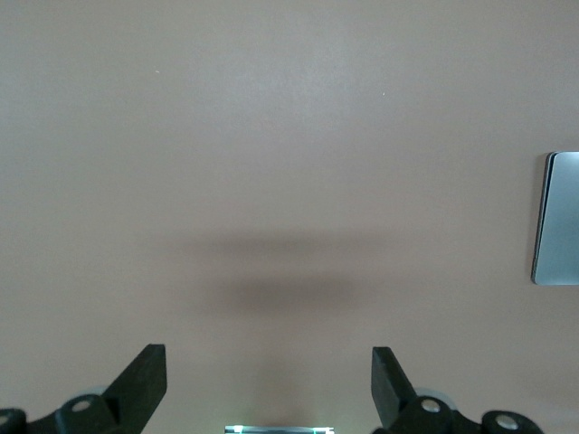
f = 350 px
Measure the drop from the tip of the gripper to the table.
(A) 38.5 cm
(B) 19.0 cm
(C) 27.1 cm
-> (A)
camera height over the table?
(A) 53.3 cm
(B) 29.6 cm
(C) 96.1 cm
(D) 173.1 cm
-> (A)
